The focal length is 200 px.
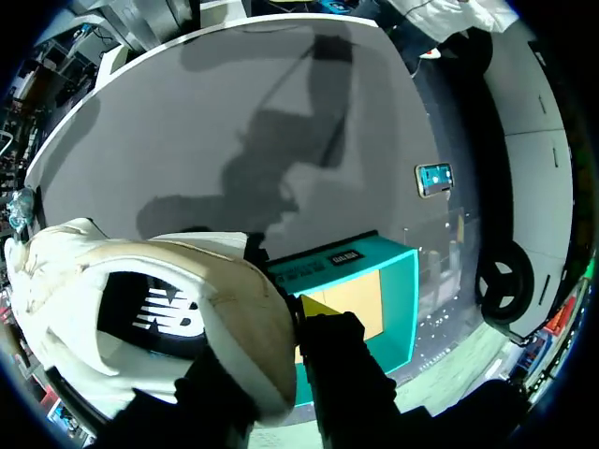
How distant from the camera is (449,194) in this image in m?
0.451

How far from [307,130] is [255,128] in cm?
10.4

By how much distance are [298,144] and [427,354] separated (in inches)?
34.60

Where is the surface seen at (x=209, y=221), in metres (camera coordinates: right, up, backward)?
(-0.167, 0.006, -0.366)

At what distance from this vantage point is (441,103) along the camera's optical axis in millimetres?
1107

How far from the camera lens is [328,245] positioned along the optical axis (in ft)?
1.334

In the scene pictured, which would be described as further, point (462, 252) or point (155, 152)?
point (462, 252)

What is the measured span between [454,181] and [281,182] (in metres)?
0.519

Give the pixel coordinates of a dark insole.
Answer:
(159, 313)

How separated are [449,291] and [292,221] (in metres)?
0.603

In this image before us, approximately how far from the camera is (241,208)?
1.223ft

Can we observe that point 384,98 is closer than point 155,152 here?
No

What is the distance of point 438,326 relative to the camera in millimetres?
517

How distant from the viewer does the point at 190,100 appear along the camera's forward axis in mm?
327

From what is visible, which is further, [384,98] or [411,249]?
[384,98]

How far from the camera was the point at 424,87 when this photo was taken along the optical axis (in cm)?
112.8

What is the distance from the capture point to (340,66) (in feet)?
1.191

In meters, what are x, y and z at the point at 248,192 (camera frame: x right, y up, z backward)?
(-0.087, 0.061, -0.371)
